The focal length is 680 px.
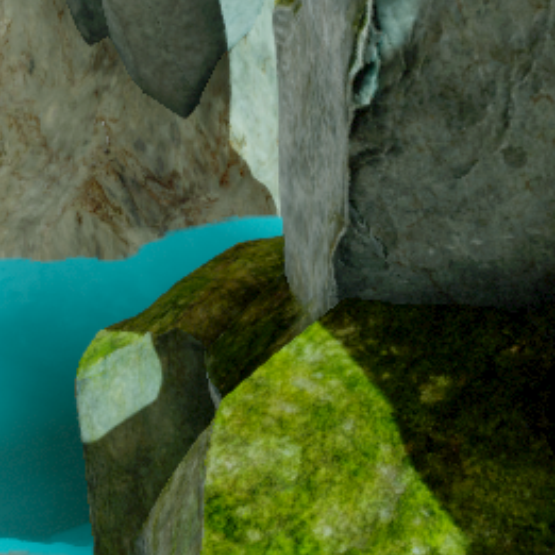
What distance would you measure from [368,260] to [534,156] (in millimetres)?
1412

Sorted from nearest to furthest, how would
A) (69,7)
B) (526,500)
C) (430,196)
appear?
(526,500), (430,196), (69,7)

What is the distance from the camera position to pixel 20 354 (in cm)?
2322

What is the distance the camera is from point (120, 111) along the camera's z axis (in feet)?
79.0

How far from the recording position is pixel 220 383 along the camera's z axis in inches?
268

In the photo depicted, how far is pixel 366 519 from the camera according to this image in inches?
150

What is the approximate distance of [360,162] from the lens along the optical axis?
4694 mm

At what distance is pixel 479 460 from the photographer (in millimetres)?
4040

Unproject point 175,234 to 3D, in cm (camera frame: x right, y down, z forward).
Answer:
(-330, -122, 2381)

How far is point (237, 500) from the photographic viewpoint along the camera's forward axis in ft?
13.3

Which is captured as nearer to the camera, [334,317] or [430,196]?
[430,196]

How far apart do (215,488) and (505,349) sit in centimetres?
217

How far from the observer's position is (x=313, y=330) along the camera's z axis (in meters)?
5.17

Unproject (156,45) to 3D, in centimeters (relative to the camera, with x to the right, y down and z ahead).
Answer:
(-354, -679, 2270)

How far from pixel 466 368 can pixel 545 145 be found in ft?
4.93

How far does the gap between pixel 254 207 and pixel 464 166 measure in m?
19.9

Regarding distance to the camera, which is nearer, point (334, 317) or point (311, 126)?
point (334, 317)

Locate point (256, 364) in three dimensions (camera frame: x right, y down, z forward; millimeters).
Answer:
(-182, 878, 6558)

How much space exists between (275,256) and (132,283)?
14211 mm

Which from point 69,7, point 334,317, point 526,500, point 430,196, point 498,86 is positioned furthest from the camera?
point 69,7

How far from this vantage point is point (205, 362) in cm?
760

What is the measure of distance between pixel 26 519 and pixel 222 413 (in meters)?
18.1
